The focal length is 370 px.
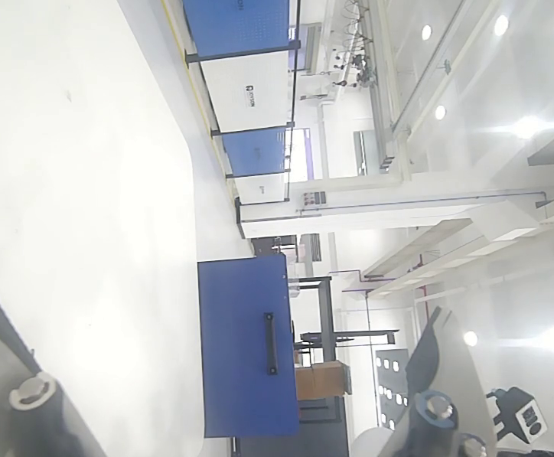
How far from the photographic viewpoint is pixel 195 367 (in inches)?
25.42

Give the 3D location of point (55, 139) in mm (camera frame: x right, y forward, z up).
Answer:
(-164, 269, 67)

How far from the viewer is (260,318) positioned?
81.5 centimetres

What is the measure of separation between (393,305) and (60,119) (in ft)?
28.767

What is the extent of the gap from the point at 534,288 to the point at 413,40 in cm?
463.4

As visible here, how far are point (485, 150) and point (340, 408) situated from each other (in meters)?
6.402

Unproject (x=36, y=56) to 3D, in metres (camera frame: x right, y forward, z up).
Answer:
(-0.168, 0.257, 0.121)

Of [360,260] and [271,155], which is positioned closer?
[271,155]

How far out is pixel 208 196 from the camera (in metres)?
4.840

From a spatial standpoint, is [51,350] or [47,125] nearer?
[51,350]

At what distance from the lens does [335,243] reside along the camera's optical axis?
27.844 ft

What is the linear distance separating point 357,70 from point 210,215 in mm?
4298

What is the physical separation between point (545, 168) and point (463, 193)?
137.6 centimetres

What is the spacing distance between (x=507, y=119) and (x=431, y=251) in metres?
2.967

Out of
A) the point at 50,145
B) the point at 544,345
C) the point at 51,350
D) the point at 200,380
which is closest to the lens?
the point at 51,350

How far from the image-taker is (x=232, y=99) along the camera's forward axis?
15.318 ft

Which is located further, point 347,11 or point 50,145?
point 347,11

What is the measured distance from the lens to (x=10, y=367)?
0.073 metres

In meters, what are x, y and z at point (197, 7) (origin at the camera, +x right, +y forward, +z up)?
(-0.714, 3.488, 1.949)

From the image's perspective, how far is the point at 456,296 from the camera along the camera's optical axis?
770.3cm

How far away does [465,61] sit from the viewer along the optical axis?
5.982 meters

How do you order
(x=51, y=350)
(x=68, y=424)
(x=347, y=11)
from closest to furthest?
(x=68, y=424), (x=51, y=350), (x=347, y=11)

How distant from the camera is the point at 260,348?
2.597 ft
